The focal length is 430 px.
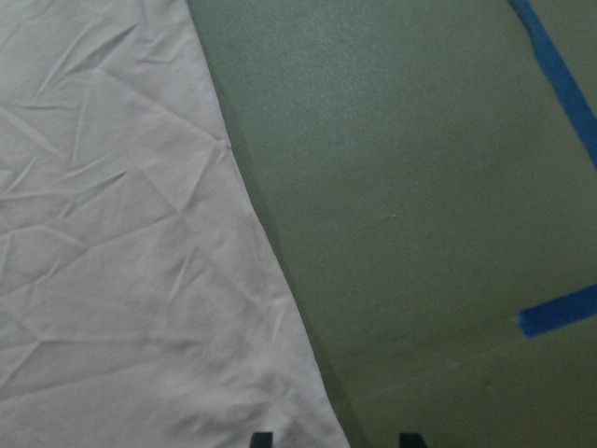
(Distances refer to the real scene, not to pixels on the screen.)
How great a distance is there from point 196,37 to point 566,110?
167mm

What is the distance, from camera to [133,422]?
16.6 cm

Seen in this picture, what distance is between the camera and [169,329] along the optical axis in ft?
0.567

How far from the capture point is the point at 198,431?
6.38 inches

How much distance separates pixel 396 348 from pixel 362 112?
99 mm

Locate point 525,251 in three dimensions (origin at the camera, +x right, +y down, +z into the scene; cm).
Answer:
(8.8, 1.1, 16.7)

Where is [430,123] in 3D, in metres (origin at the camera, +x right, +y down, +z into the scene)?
(0.056, -0.042, 0.183)

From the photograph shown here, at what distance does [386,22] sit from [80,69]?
0.479 feet

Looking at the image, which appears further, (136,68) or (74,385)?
(136,68)

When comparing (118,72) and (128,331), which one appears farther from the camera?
(118,72)

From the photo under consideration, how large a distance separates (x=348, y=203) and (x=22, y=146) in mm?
153

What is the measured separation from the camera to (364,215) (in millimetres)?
177

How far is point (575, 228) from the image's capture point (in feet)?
0.549

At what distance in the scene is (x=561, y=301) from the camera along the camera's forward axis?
161 mm

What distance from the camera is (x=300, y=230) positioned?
0.583 ft

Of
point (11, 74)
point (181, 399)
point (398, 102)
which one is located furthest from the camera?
point (11, 74)

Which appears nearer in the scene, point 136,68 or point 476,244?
point 476,244

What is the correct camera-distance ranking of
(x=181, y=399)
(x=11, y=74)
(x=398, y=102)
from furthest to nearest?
(x=11, y=74)
(x=398, y=102)
(x=181, y=399)

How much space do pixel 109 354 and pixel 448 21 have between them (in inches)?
8.02

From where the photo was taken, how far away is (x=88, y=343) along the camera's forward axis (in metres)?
0.175

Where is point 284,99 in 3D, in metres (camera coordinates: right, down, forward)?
(-0.007, -0.055, 0.193)

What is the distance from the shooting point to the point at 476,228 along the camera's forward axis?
6.73 inches

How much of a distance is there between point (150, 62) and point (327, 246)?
0.400 ft
